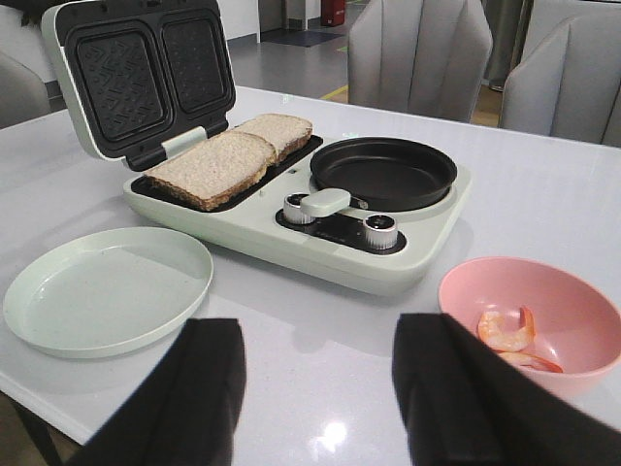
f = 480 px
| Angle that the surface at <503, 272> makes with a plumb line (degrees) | 26 |
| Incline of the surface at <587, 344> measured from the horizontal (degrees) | 56 |
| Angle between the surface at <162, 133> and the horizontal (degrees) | 73 |
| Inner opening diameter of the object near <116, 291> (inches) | 7 |
